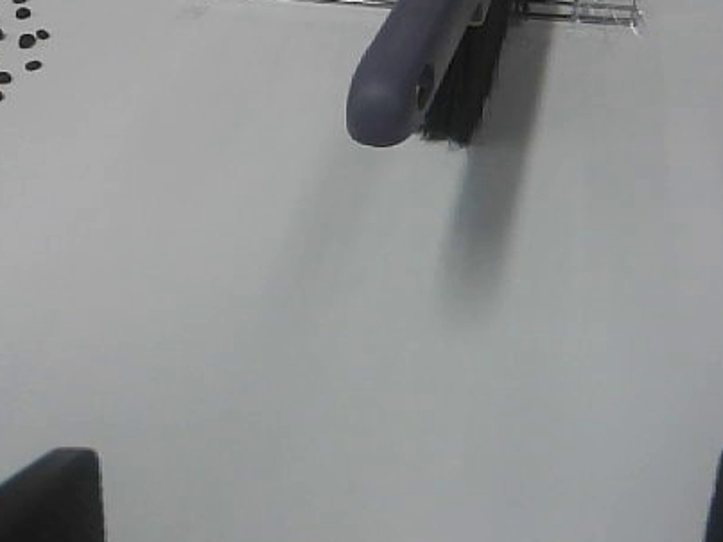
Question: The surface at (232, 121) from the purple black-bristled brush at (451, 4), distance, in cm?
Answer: ~19.0 cm

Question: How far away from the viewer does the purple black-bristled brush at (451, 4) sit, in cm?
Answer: ~36.5 cm

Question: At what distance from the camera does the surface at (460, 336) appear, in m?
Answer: ~0.417 m

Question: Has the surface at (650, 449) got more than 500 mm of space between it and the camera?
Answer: No

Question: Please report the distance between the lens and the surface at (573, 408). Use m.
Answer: ~0.391 m

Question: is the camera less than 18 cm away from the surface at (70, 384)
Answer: No

